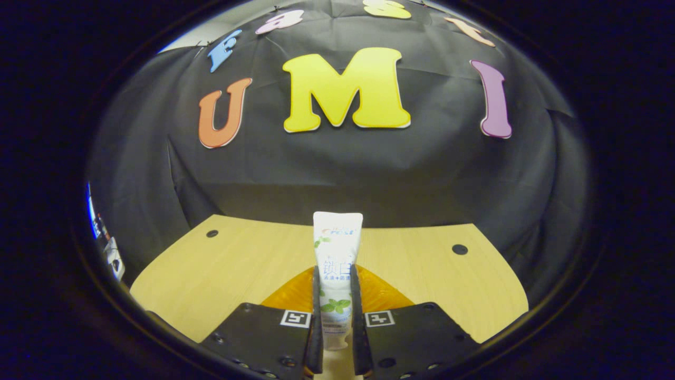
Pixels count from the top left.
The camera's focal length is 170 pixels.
Where along the depth axis is the surface at x=473, y=147, counting from the camera?
The depth is 13.8in.

Any idea how far the toothpaste tube @ x=336, y=264 is from the surface at x=330, y=285?
The distance is about 0.8in.

Not the pixel distance, the real one: how far is the surface at x=426, y=96 from the surface at x=220, y=244?
Close to 31.4in.

How far is the toothpaste tube @ x=336, y=264 from where the picture was taken?
Roughly 5.2in.

What's the depth to the surface at x=318, y=322?
It's 2.5in away.

Can you tell how far the surface at x=337, y=186 is from the camera?
19.3in from the camera.

